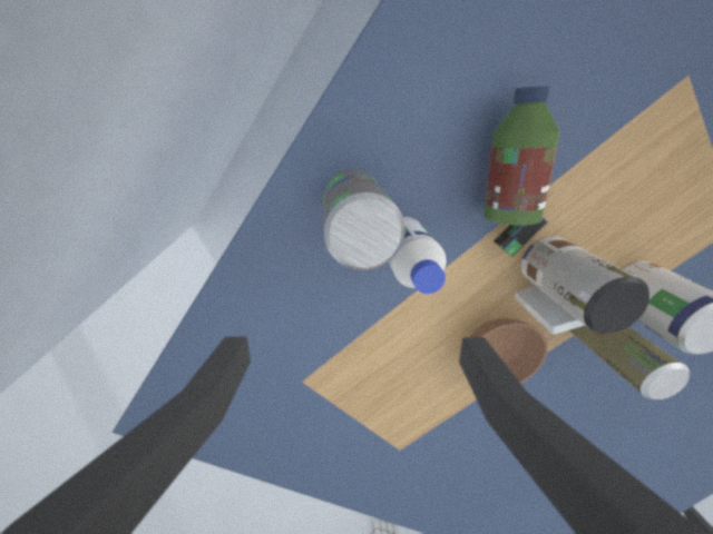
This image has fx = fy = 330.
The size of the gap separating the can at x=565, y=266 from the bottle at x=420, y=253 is 13 centimetres.
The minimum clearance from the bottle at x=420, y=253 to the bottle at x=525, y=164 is 6 centimetres.
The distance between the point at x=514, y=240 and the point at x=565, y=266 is 6 centimetres.
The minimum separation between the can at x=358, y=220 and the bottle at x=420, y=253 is 2 centimetres.
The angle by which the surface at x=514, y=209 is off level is 29°.
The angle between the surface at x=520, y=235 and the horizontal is 1°.
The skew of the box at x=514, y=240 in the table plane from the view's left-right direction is 51°.
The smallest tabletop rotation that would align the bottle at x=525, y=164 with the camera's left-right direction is 87°.
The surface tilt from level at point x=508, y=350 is 0°.
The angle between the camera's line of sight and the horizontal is 64°.
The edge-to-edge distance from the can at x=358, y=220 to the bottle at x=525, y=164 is 11 centimetres.
